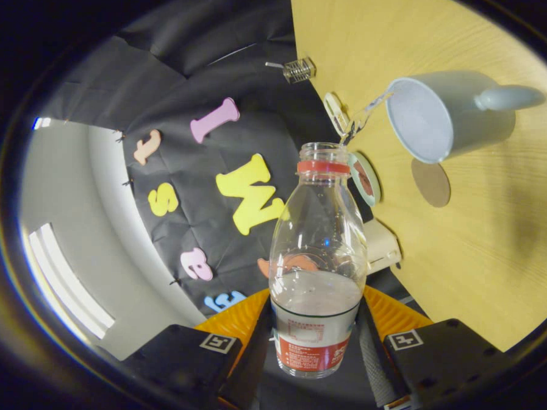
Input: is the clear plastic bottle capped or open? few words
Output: open, no cap on
Input: please estimate depth for the spot at pixel (240, 144)
Roughly is fine. Answer in a sentence.
Output: In this image, the depth of the spot at pixel (240, 144) is roughly 88 centimetres.
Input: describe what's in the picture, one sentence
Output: A gripper with orange and black fingers holds a clear plastic bottle next to a tilted pale mug on a wooden surface, with colourful letters on black fabric behind.
Input: For this image, determine the depth of the spot at pixel (144, 253). Roughly is fine. Answer in a sentence.
Output: The spot at pixel (144, 253) appears at a camera distance of 141 centimetres.
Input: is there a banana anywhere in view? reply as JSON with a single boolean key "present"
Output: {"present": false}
Input: What's the distance to the spot at pixel (398, 225) from the camera position? Roughly is fine. Answer in a sentence.
Output: The distance between the lens and the spot at pixel (398, 225) is 49 centimetres.
Input: I'd like the distance from the camera to the bottle at (315, 275). Roughly is fine. Answer in a sentence.
Output: The photo places the bottle at (315, 275) at a depth of 10 centimetres.
